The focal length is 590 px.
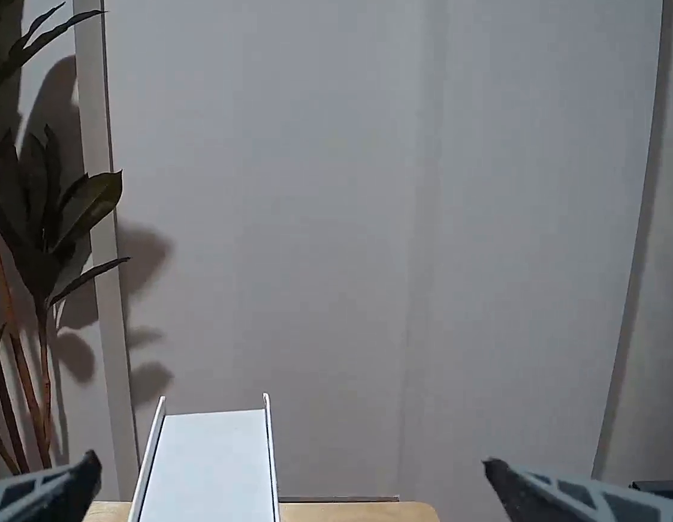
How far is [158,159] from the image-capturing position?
147.1cm

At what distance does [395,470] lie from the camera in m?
1.721

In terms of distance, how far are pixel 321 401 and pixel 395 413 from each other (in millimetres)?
220

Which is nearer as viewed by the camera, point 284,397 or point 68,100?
point 68,100

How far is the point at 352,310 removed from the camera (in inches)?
62.83

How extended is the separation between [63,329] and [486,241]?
1.039 m

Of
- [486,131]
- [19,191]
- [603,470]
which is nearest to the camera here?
[19,191]

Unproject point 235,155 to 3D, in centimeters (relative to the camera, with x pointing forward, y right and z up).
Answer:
(148.1, -25.4, 27.1)

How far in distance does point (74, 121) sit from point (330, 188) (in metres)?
0.632

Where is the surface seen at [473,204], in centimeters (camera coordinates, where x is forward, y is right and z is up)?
(134.8, 31.3, 13.1)

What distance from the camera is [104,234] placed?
1429 mm

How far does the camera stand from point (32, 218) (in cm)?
122.4

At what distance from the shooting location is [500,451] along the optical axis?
1.503 meters

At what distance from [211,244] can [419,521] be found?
111.5 cm

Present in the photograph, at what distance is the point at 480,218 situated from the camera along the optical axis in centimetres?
135.7

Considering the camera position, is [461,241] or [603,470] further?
[603,470]

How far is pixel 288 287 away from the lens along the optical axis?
1.572 m

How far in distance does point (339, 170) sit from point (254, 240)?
28.6 centimetres

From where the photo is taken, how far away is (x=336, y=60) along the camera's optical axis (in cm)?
143.9

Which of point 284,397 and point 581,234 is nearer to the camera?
point 581,234

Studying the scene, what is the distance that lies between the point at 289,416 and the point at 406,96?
93.6 centimetres

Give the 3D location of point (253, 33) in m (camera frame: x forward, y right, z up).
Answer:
(1.414, -0.200, 0.555)

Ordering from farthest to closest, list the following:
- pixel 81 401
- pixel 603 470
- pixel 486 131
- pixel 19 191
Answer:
pixel 603 470 → pixel 81 401 → pixel 486 131 → pixel 19 191
